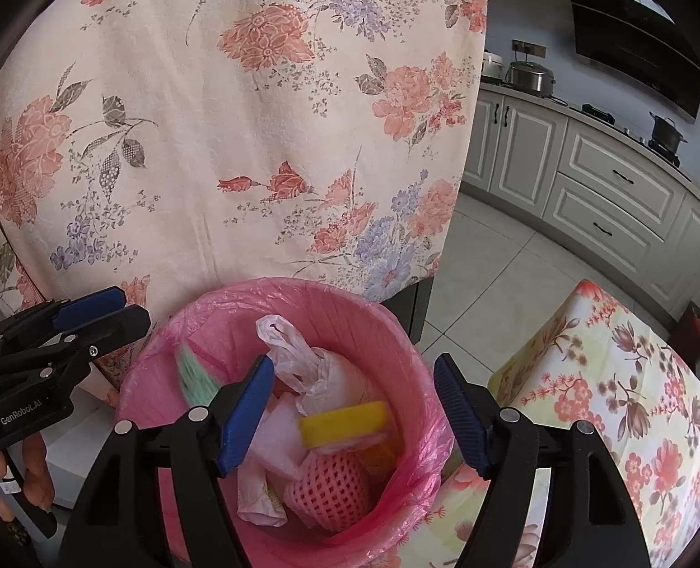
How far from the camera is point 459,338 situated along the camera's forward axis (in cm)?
95.8

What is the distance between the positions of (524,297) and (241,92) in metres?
1.257

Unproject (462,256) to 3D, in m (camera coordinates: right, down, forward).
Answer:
(0.547, -0.136, 1.275)

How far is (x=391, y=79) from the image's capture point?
0.276m

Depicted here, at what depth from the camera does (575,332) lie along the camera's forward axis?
0.811ft

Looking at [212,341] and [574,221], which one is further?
[574,221]

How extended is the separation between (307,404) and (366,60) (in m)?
0.370

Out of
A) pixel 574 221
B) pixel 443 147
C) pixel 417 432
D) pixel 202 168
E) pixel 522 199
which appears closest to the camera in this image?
pixel 417 432

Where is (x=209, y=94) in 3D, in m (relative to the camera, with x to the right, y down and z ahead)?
(-0.121, -0.163, 0.175)

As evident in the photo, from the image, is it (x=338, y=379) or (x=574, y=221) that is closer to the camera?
(x=338, y=379)

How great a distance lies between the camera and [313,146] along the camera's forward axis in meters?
0.255

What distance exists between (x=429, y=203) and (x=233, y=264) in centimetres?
34.1

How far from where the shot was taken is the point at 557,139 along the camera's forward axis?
3.226 feet

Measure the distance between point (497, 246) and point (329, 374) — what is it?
4.488ft

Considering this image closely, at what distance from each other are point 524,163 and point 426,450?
5.358 ft

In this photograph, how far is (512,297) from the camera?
3.503ft

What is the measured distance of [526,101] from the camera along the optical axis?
1003 millimetres

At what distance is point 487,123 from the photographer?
1.270 metres

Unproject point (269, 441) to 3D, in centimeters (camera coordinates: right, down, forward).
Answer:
(-7.5, 14.4, 22.0)

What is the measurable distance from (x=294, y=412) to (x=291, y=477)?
0.221 ft

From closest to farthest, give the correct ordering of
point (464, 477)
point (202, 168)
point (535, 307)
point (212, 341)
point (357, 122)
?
point (464, 477), point (202, 168), point (212, 341), point (357, 122), point (535, 307)

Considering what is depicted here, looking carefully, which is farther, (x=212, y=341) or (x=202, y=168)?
(x=212, y=341)

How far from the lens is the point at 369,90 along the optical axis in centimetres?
26.8
